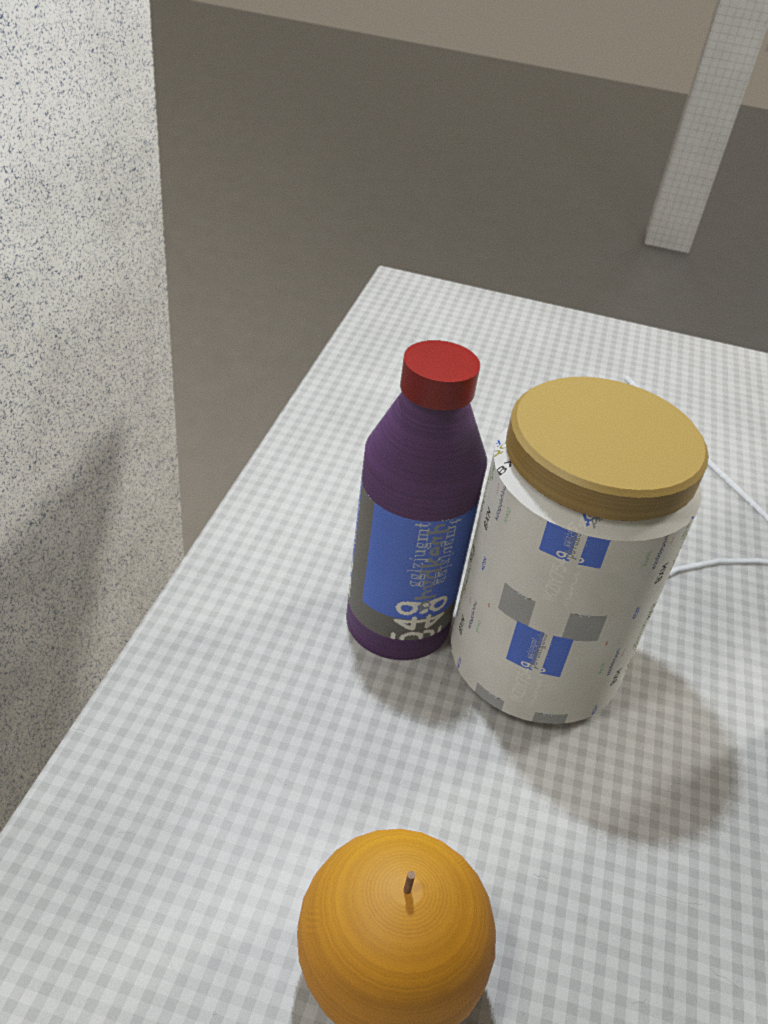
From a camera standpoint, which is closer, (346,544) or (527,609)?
(527,609)

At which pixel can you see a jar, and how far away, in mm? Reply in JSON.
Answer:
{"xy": [574, 545], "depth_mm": 330}

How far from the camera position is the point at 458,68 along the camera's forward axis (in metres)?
4.26

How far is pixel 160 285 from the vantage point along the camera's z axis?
801 millimetres

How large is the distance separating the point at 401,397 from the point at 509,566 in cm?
8.0

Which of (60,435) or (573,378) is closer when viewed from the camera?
(573,378)

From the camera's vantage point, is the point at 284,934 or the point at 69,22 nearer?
the point at 284,934

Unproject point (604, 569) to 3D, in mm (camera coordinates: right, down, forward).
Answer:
(82, 22, 335)

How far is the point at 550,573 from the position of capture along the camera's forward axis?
0.34 m

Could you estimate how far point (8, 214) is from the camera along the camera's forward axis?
0.57m

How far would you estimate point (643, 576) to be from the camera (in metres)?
0.34

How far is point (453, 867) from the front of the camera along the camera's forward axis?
0.29m

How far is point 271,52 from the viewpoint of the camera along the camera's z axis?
413.6 centimetres

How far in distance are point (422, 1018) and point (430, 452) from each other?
194mm

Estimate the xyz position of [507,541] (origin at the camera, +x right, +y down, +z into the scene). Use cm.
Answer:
(4.8, 1.2, 35.0)

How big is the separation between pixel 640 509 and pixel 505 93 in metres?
4.19

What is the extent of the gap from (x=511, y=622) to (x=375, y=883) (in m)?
0.13

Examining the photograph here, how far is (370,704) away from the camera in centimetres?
40.4
